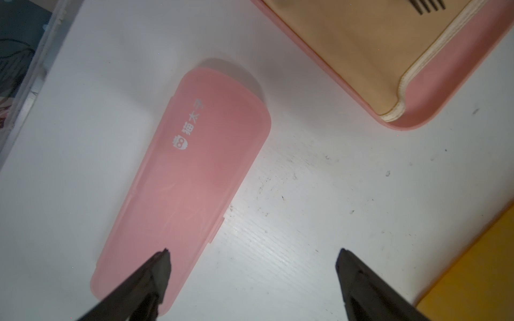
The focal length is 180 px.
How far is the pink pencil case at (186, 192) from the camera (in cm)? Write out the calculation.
Real size ≈ 7.8 cm
Opposite edges: (139, 167), (225, 213)
Size in pixels = √((225 - 139)² + (213 - 167)²) = 98 px
Depth = focal length · real size / size in pixels = 180 · 7.8 / 98 = 14.3 cm
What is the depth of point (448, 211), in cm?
18.7
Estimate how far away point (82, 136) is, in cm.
14.5
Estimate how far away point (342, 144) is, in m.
0.162
